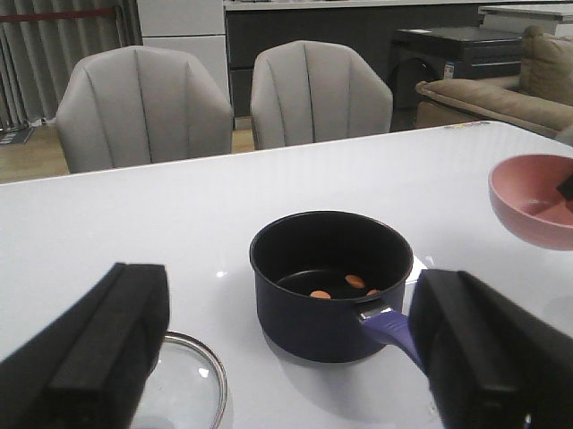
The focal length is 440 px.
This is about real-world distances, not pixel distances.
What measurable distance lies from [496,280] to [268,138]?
89.8cm

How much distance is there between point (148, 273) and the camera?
9.9 centimetres

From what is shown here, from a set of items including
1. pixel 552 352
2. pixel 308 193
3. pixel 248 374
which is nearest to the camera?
pixel 552 352

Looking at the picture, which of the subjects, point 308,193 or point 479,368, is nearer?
point 479,368

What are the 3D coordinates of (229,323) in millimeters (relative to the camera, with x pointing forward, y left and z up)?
(485, 64, -142)

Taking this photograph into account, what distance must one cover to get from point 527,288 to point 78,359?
568mm

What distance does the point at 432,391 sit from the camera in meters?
0.094

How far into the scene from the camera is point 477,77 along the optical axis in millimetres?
2008

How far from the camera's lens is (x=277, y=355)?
0.443m

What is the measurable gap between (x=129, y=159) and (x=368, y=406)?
113.1 centimetres

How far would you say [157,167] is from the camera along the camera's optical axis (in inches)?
35.15

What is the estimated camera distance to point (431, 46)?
214.3 cm

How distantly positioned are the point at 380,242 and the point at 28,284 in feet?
1.440

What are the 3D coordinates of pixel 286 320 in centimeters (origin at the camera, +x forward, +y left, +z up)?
(41.5, 0.1, -11.9)

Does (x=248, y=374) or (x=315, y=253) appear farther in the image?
(x=315, y=253)

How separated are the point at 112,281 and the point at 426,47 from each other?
7.625ft

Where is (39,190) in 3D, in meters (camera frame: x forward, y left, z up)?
(0.796, 0.445, 0.007)

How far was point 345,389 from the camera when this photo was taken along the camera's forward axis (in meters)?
0.405

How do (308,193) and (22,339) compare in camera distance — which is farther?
(308,193)

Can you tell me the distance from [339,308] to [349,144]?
665mm

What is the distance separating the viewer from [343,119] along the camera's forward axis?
1.470 meters

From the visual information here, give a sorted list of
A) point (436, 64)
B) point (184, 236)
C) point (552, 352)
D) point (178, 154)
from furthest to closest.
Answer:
point (436, 64) → point (178, 154) → point (184, 236) → point (552, 352)

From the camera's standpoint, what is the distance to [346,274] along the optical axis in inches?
21.48
